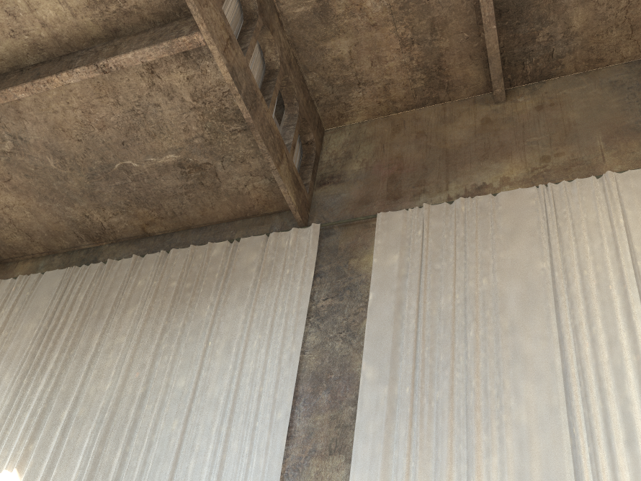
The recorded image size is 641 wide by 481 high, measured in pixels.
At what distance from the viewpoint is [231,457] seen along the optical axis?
26.3 ft

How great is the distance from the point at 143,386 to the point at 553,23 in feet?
28.8

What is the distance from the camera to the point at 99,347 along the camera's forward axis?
412 inches

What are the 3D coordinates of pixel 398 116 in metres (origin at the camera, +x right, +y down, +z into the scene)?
(1.48, -2.31, 12.38)

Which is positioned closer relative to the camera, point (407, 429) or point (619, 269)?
point (407, 429)

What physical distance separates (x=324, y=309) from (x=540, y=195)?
3.61 meters

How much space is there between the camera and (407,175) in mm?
11081

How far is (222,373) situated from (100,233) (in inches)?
194

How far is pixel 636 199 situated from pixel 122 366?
8.01m

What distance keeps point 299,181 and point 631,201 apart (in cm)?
518

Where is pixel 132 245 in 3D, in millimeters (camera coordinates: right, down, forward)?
(-3636, 120, 12423)

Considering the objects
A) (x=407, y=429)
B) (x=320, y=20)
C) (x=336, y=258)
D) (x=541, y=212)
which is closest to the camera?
(x=407, y=429)

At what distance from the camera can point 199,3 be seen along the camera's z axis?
8.54 meters

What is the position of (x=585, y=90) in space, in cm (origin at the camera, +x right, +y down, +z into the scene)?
(447, -249, 1104)

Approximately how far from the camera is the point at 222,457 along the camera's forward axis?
8040mm

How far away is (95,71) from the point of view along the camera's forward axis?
9.34 m

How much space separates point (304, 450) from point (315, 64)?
709 cm

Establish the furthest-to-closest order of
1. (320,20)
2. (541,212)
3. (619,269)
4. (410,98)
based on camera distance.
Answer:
(410,98) > (320,20) > (541,212) > (619,269)

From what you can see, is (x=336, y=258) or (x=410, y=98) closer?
(x=336, y=258)

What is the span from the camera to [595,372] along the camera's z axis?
23.5 ft

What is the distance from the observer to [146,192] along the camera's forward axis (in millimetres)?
11626

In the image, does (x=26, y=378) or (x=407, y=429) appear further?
(x=26, y=378)

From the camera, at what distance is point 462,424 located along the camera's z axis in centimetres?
728
